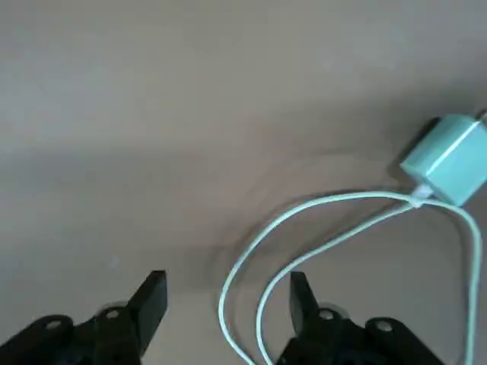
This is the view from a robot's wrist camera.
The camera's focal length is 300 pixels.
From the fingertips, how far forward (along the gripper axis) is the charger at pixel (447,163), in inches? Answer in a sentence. The approach-axis offset between the TCP and the charger at pixel (447,163) is 1.5 inches.
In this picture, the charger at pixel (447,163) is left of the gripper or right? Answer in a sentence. To reach the charger at pixel (447,163), the hand has to go right.
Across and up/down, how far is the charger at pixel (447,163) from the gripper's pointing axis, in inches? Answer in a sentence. The alignment correction needed for the charger at pixel (447,163) in the gripper frame is 5.3 inches right and 2.4 inches up.
